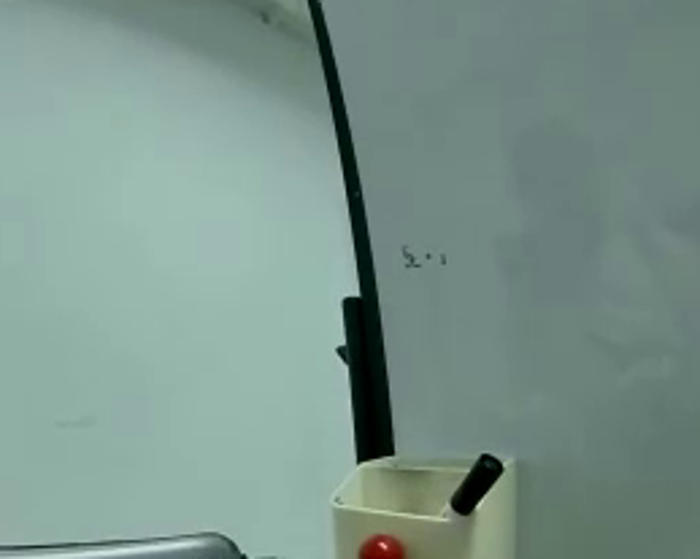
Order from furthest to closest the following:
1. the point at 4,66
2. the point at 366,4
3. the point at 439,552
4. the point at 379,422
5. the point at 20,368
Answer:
the point at 4,66
the point at 20,368
the point at 366,4
the point at 379,422
the point at 439,552

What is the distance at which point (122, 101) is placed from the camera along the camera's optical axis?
1.554m

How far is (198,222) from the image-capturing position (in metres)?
1.647

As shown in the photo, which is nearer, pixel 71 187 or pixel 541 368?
pixel 541 368

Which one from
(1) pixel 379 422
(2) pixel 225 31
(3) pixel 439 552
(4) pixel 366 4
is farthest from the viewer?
(2) pixel 225 31

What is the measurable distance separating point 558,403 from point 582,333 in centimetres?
5.9

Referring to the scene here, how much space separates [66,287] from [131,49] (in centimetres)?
125.4

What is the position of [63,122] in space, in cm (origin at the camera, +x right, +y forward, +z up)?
(-106.6, 131.6, 66.3)

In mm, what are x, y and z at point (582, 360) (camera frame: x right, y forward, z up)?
(191, 322, -59)

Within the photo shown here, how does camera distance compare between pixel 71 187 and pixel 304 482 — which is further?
pixel 304 482

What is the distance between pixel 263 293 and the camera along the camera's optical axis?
179.5 cm

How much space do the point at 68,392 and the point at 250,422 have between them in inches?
28.68

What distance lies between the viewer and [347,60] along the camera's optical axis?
554mm

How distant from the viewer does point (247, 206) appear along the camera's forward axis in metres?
1.884

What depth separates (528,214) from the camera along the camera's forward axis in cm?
37.5

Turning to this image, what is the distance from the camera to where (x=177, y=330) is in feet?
4.639

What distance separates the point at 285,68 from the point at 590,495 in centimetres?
271.1

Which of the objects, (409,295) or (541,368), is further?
(409,295)

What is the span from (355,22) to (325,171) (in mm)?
1883

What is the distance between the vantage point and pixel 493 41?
16.84 inches

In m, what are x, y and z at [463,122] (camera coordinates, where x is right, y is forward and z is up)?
(0.121, 0.432, 0.163)

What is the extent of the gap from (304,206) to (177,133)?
2.469ft

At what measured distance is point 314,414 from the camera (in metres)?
1.813
